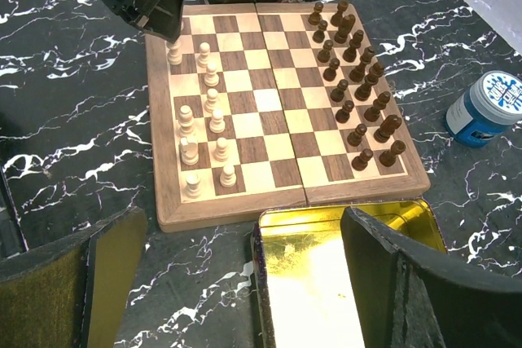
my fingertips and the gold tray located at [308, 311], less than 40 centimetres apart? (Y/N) Y
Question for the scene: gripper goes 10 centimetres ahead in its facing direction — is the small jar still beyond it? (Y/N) Y
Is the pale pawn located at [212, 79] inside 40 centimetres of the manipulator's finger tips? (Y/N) Y
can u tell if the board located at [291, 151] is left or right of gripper Right
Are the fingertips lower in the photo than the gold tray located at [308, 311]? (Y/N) N
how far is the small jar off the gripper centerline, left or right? 27.2 centimetres right
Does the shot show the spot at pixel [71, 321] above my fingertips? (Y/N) N
